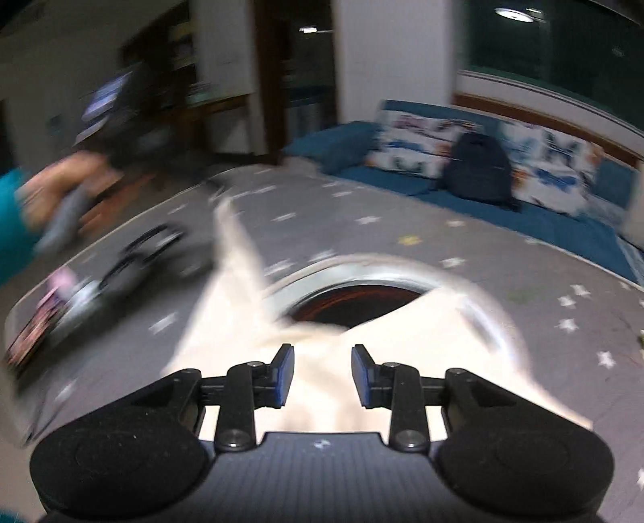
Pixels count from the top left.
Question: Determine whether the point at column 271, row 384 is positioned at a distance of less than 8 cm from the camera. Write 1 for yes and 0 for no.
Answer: 0

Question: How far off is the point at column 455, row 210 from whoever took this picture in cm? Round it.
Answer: 117 cm

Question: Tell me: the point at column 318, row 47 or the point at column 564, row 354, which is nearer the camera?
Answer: The point at column 564, row 354

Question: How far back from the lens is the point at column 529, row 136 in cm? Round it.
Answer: 117 cm

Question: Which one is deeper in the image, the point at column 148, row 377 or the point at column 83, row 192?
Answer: The point at column 148, row 377

